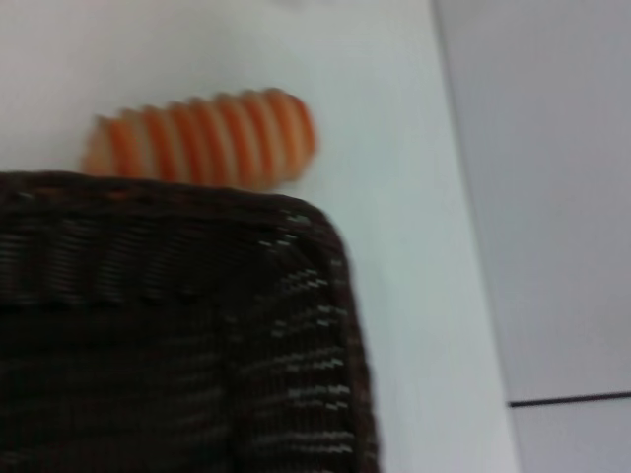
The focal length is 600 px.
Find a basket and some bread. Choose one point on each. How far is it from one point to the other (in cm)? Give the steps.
Basket: at (169, 326), depth ≈ 33.3 cm
Bread: at (202, 138), depth ≈ 34.7 cm
Difference in the image plane ≈ 10.8 cm
Depth difference = 34.7 − 33.3 = 1.4 cm
Total distance = √(difference in the image plane² + depth difference²) = √(10.8² + 1.4²) = 10.9 cm
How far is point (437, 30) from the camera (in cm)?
54.0
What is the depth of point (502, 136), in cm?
47.1
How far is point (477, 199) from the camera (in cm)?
49.2
